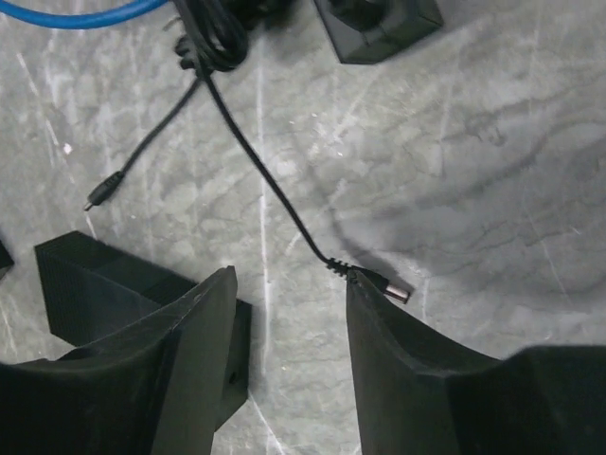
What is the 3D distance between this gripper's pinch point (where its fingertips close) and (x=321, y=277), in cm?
3.7

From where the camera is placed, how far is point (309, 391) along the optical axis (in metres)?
0.210

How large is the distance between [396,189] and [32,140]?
0.773 feet

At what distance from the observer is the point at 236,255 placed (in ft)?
0.672

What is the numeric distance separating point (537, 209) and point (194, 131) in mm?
146

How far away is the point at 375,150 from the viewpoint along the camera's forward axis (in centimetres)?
15.4

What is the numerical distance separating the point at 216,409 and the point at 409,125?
0.111 meters

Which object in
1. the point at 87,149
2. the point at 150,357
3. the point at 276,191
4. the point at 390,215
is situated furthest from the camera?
the point at 87,149

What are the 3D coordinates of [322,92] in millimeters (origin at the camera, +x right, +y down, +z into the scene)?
(7, -51, 156)

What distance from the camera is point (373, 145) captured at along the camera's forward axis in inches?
6.03

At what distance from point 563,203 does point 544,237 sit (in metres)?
0.013

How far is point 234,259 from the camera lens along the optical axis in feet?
0.675

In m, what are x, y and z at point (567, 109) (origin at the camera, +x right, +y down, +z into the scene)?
(0.079, -0.035, 0.121)

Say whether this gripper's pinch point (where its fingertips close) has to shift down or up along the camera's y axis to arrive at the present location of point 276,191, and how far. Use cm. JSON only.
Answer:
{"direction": "up", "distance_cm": 3.3}

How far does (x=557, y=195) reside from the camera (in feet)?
0.424

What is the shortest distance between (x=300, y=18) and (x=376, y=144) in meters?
0.054

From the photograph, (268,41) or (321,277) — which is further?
(321,277)

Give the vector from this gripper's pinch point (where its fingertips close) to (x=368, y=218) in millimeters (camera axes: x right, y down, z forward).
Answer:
(31, -22, 14)

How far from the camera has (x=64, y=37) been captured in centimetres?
21.5

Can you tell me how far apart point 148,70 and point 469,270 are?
0.168 meters

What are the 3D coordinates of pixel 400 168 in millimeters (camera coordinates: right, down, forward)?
(36, -22, 151)

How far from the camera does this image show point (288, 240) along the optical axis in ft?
0.611

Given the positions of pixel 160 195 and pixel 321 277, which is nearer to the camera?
pixel 321 277

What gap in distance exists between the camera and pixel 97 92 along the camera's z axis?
21.6 cm

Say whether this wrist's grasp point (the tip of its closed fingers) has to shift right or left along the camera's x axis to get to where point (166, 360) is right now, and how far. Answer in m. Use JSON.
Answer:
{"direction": "left", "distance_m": 0.020}

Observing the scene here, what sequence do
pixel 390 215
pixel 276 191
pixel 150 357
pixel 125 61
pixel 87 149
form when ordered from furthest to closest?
pixel 87 149
pixel 125 61
pixel 276 191
pixel 390 215
pixel 150 357

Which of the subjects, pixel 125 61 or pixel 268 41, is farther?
pixel 125 61
